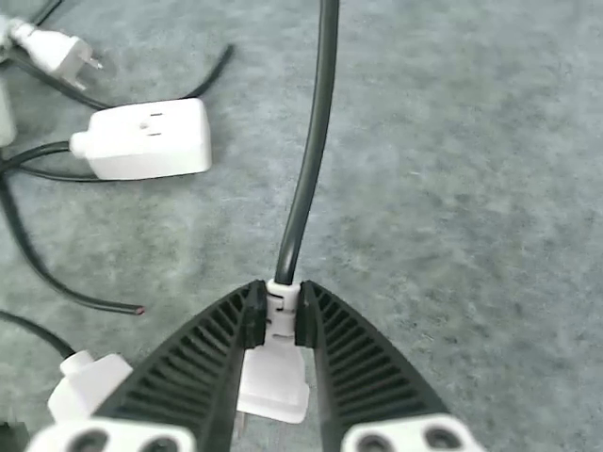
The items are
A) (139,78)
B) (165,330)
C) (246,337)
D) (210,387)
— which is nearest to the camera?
(210,387)

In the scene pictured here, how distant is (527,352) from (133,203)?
0.195m

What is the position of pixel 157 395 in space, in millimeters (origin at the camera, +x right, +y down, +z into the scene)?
(-30, 33, 83)

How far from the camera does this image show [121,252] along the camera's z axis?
0.655 feet

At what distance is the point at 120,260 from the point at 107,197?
31 mm

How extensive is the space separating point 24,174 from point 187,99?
90 mm

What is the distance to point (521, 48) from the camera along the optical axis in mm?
216

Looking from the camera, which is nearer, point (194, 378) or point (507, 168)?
point (194, 378)

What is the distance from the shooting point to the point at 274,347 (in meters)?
0.127

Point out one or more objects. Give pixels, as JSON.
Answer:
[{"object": "black cord", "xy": [316, 123]}]

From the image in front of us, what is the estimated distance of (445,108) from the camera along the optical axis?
211mm

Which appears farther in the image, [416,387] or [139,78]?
[139,78]

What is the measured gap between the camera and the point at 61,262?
0.653ft

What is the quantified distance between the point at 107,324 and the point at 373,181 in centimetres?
14.0

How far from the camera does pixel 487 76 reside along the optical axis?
0.213 m

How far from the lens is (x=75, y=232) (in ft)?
0.660

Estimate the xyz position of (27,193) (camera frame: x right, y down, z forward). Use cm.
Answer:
(-13.6, -1.6, 20.5)

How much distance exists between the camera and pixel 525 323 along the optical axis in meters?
0.194
